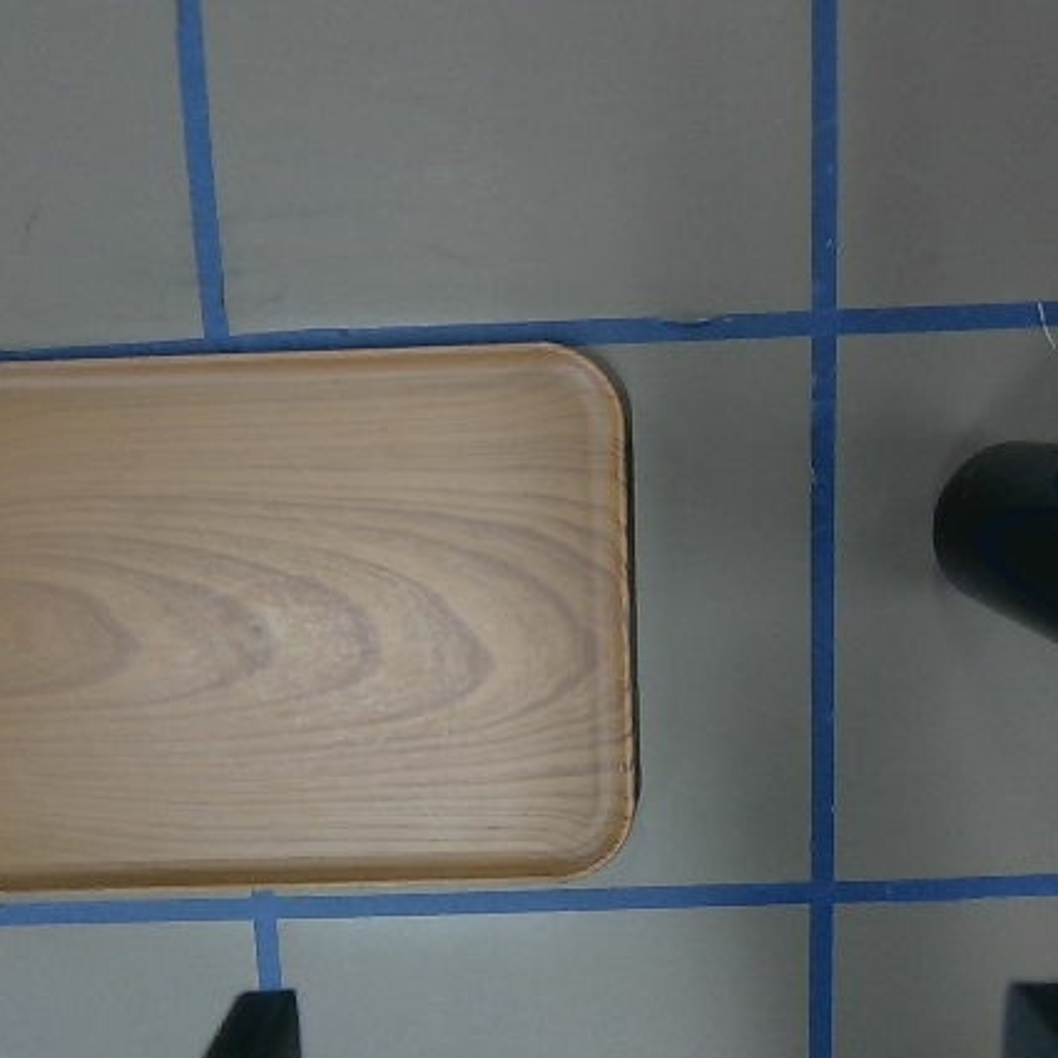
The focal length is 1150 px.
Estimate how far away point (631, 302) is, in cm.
46.2
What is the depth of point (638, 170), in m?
0.45
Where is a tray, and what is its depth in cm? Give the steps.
Location: (235, 621)
Endpoints: (240, 357), (255, 885)
Apparent size = sqrt((255 - 240)^2 + (885 - 357)^2) = 528 px
Real size: about 22.6 cm
Depth = focal length * real size / apparent size = 1150 * 22.6 / 528 = 49.2 cm
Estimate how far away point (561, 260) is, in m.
0.46
